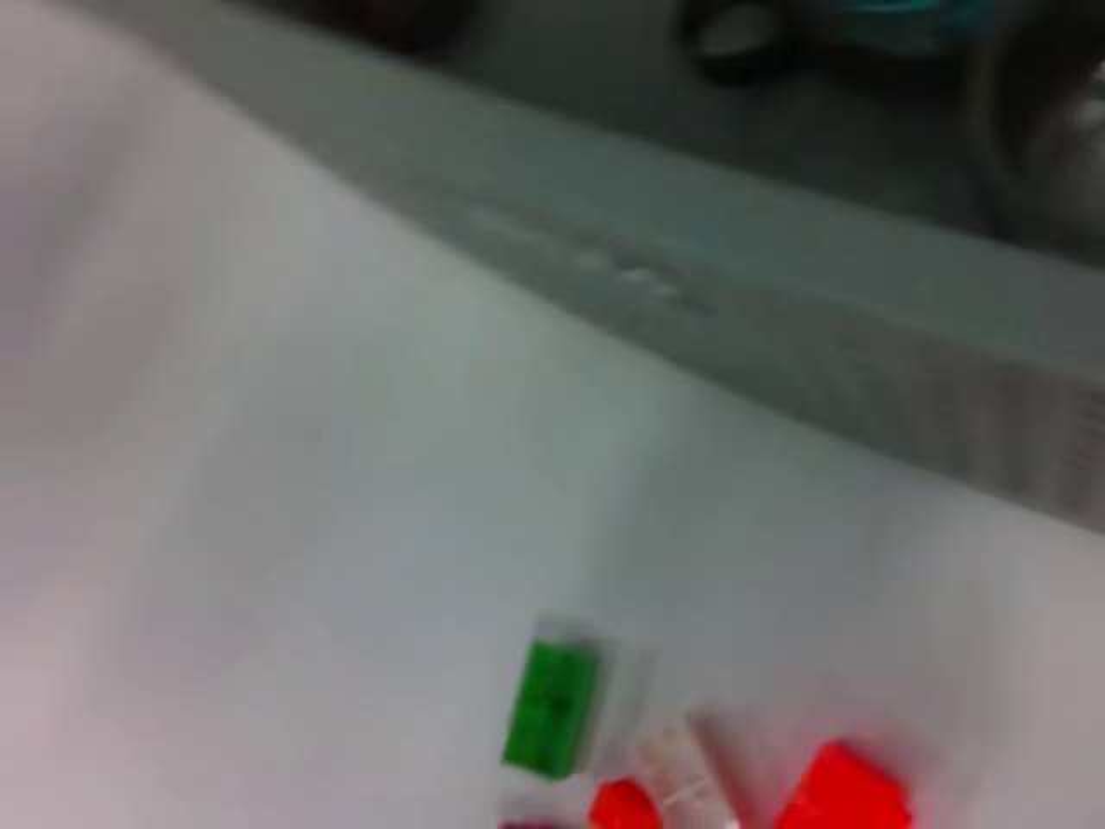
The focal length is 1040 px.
To wedge a folded napkin into the gap between the red block near (x=841, y=793) and the green block near (x=561, y=672), which side of the green block near (x=561, y=672) should it go against, from the camera's view: left or right?
Answer: right
Quick one: tapping the red block near (x=841, y=793) to move it farther from the green block near (x=561, y=672). left or right side, as seen in the image?
Answer: left
